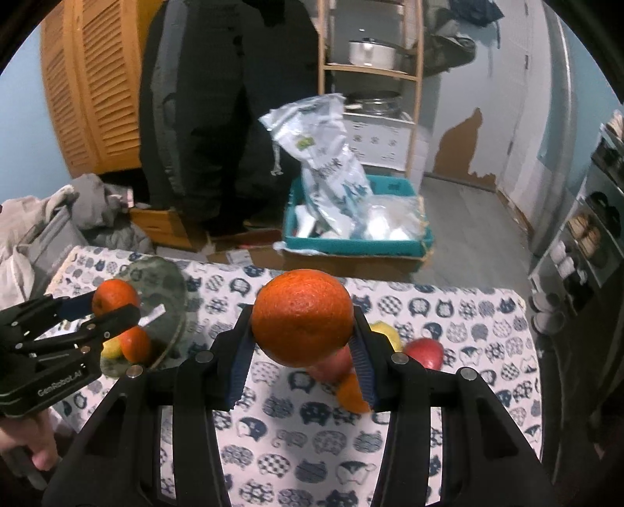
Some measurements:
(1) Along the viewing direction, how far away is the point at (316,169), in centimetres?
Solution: 51.0 cm
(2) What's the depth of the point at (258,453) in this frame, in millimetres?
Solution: 228 mm
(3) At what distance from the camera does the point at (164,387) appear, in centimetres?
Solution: 6.2 cm
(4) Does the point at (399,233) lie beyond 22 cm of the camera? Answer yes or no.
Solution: Yes
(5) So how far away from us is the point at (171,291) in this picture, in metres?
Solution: 0.412 m
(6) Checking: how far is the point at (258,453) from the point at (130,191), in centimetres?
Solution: 112.0 cm
